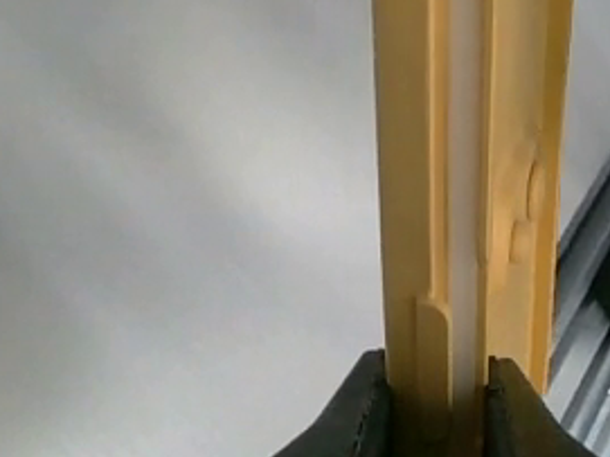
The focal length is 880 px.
(1) distance camera the flat mustard-orange oval plastic lid @ (x=473, y=48)
A rough figure will do.
Solution: 11 cm
(2) What's nearer the camera in this picture, point (x=124, y=147) or point (x=323, y=451)?
Solution: point (x=323, y=451)
(3) Give me the depth of point (x=118, y=221). A rough figure will do.
Solution: 37 cm
(4) Which is the closer of the two, point (x=21, y=19) or point (x=485, y=269)?
Solution: point (x=485, y=269)
(5) What distance is there between point (x=118, y=221) and the flat mustard-orange oval plastic lid @ (x=473, y=48)? A rough figure will do.
Solution: 28 cm
(6) Next: point (x=320, y=196) or point (x=579, y=12), which is closer to the camera?
Solution: point (x=320, y=196)
